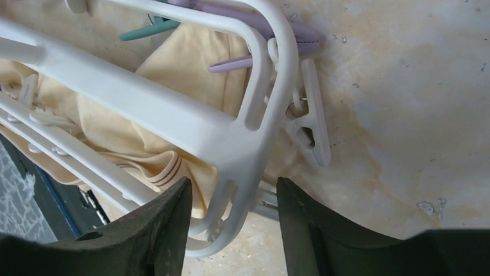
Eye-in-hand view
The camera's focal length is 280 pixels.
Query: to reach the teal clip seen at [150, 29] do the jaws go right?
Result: No.
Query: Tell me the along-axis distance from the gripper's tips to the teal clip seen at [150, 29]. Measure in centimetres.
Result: 8.3
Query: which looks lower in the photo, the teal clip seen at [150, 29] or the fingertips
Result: The fingertips.
